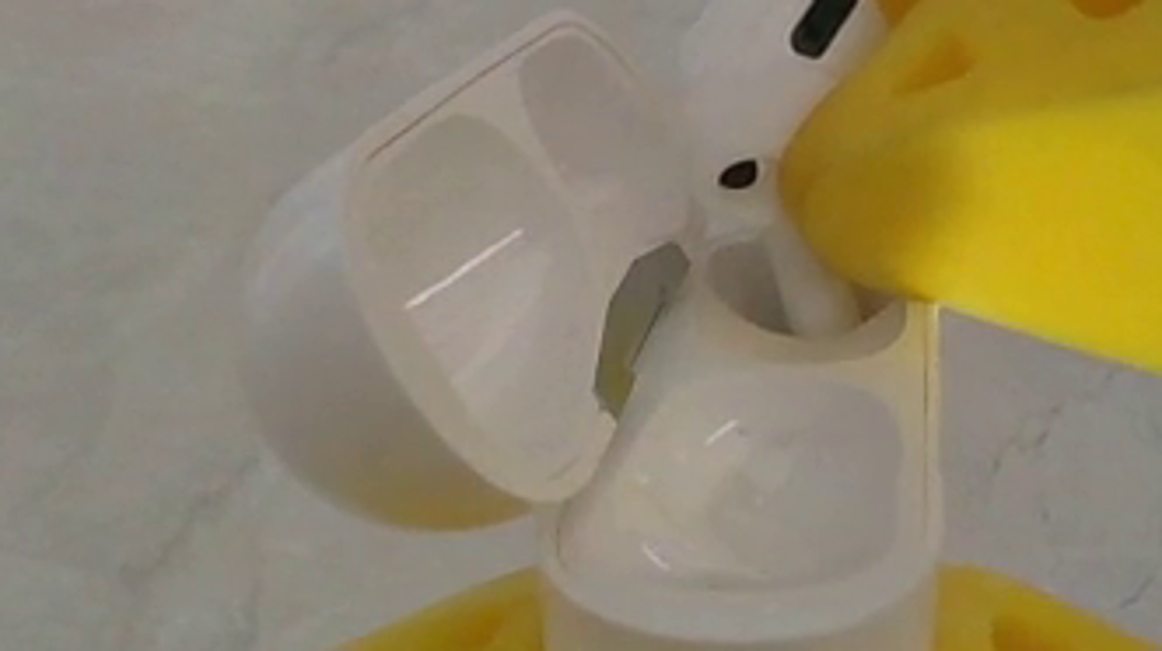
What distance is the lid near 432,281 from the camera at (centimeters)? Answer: 7.5 cm from the camera.
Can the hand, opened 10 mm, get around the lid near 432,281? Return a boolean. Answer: False
